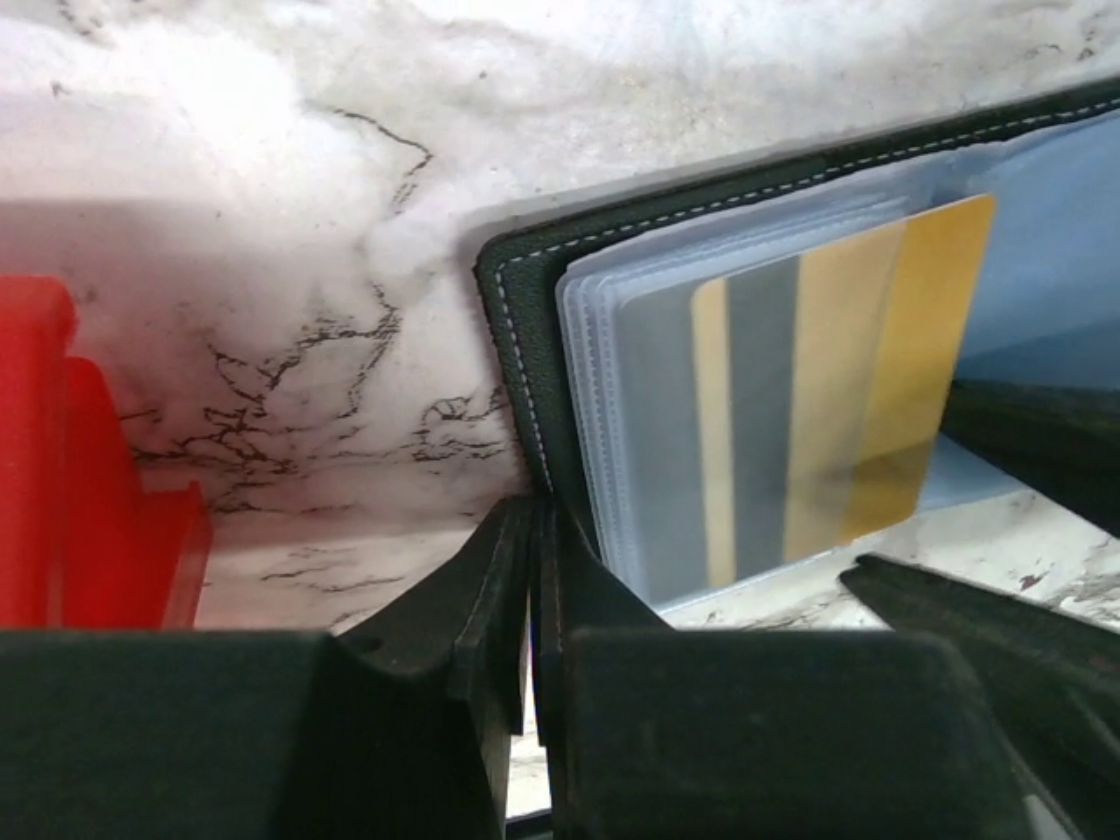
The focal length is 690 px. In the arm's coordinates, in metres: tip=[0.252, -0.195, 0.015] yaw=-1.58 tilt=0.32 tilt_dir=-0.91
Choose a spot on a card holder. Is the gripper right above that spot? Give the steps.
Card holder: at (977, 153)
Spot straight below the gripper: (532, 508)
Offset right in the image ≈ 0.078 m
Offset up in the image ≈ 0.073 m
Image right, in the arm's axes = (cos(yaw), sin(yaw)) = (cos(-1.58), sin(-1.58)) = (-0.009, -1.000)
Image up, in the arm's axes = (-sin(yaw), cos(yaw)) = (1.000, -0.009)
Move = offset right × image right + offset up × image up = 0.078 × (-0.009, -1.000) + 0.073 × (1.000, -0.009) = (0.072, -0.079) m
New position = tip + move = (0.252, -0.195) + (0.072, -0.079) = (0.324, -0.274) m
Length of the move = √(0.072² + (-0.079)²) = 0.107 m
Lined up (within 0.02 m)? 0.107 ≥ 0.02, so no
